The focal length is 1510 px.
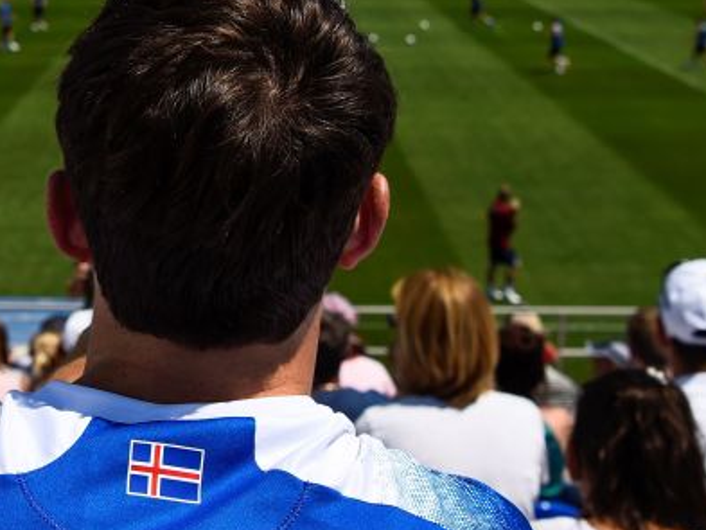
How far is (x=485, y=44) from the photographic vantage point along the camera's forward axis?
39.1 meters

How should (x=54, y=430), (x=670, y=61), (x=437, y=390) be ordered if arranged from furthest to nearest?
(x=670, y=61) > (x=437, y=390) > (x=54, y=430)

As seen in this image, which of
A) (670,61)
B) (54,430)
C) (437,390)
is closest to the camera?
(54,430)

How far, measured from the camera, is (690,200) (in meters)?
23.3

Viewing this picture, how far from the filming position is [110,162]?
174 cm

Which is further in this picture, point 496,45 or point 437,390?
point 496,45

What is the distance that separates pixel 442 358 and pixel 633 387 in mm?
1372

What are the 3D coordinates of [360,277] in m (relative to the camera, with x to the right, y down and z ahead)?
(0.08, 0.16, 19.53)

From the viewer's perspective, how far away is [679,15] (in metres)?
46.0

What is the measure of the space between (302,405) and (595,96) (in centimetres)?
3063

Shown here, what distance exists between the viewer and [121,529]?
1.66 meters

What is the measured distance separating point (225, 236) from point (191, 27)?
248 mm

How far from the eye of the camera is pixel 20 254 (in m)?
19.5

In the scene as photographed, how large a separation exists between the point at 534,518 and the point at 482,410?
57cm

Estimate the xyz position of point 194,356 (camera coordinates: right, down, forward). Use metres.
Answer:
(-0.19, 0.11, 1.80)

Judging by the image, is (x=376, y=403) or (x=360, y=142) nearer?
(x=360, y=142)

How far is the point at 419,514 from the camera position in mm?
1778

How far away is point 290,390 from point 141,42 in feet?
1.51

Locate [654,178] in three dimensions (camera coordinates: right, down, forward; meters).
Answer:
(4.72, -1.37, 24.59)

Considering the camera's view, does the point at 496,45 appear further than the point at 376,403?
Yes

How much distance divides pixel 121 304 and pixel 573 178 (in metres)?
23.2

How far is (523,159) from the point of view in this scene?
2590 cm

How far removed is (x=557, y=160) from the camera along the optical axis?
84.8 feet
